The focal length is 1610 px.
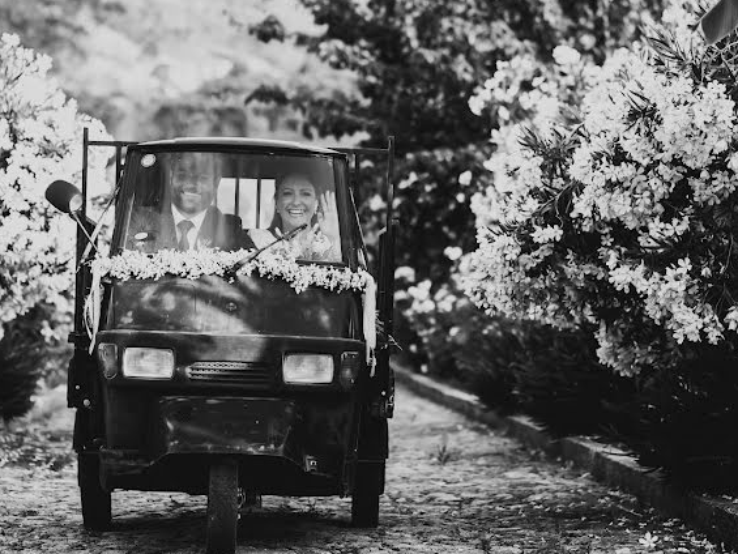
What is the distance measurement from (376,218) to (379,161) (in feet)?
3.20

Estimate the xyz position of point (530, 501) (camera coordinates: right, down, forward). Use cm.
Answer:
(115, 158, 1143)

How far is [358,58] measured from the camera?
2537cm

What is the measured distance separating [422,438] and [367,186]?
29.3 feet

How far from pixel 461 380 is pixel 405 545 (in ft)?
41.7

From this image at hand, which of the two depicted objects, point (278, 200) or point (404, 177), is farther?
point (404, 177)

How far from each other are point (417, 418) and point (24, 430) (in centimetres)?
509

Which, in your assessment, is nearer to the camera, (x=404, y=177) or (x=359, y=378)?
(x=359, y=378)

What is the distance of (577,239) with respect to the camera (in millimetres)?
10066

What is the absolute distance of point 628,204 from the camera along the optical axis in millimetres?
9040

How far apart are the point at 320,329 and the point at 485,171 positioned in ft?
48.3

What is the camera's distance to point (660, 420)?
9.92 m

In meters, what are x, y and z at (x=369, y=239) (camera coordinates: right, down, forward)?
(0.00, -0.79, 34.40)

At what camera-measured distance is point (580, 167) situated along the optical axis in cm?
935

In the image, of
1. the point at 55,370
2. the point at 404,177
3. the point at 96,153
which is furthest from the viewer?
the point at 404,177

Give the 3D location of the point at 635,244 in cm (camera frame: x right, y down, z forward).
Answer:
(160, -19, 965)

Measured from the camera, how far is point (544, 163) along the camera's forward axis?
1020cm

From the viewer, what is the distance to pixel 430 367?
24.7 meters

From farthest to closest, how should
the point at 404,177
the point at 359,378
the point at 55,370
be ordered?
the point at 404,177 > the point at 55,370 > the point at 359,378

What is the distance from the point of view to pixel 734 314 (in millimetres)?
8736

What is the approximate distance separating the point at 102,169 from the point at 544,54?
10.8 metres

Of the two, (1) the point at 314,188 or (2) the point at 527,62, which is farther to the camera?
(2) the point at 527,62

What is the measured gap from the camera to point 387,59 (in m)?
25.9
